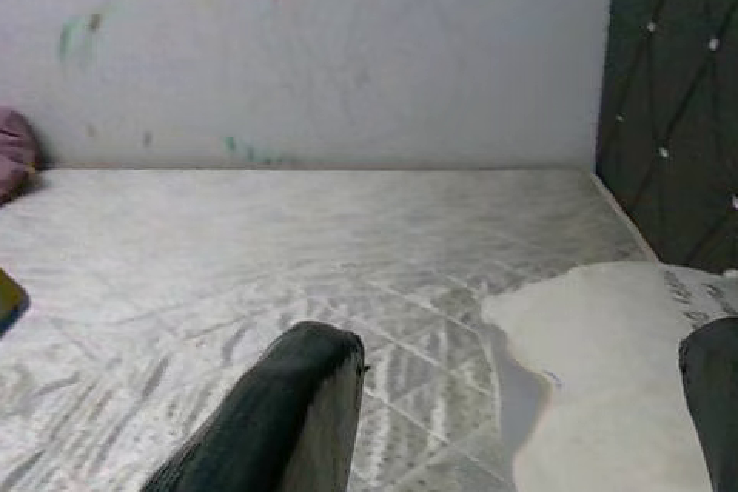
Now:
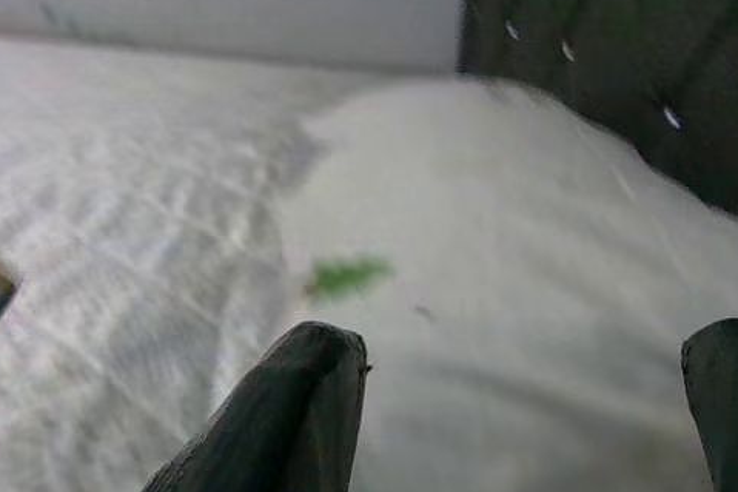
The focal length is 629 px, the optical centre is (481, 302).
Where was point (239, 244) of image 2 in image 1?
[441, 433]
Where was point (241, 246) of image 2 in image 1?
[442, 435]
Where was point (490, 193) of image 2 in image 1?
out of view
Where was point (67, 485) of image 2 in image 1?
out of view
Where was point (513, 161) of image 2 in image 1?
out of view
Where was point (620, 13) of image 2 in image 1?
out of view
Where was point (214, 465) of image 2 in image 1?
on the gripper
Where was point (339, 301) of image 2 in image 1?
out of view
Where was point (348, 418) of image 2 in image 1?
on the gripper
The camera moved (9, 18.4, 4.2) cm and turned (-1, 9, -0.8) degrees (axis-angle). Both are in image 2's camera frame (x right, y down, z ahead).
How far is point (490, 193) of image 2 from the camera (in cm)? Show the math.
Match in image 1: out of view, so can't triangulate
Depth ≈ 36.3 cm
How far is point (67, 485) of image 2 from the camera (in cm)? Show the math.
Match in image 1: out of view, so can't triangulate
Depth ≈ 34.5 cm
